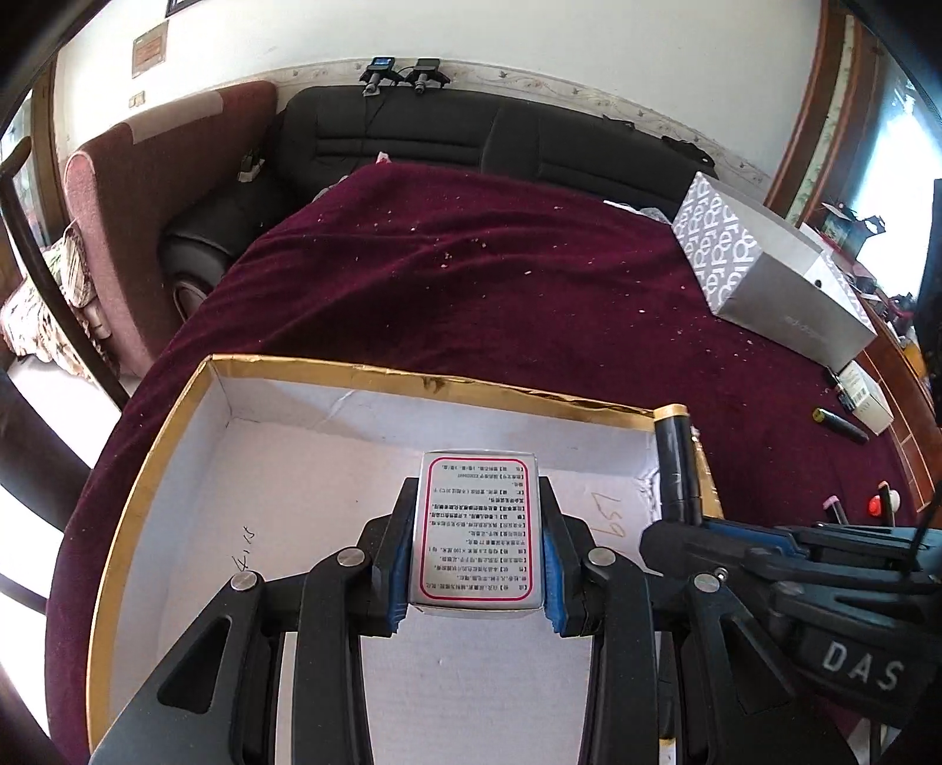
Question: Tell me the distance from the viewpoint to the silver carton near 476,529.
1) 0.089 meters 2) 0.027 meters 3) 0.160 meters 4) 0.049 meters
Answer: 1

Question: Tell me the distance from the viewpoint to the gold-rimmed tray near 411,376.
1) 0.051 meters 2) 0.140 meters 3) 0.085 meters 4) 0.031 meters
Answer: 2

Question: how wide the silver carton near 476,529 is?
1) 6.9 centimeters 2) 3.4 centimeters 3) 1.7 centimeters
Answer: 2

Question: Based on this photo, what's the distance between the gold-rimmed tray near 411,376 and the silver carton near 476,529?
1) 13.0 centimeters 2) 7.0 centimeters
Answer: 2

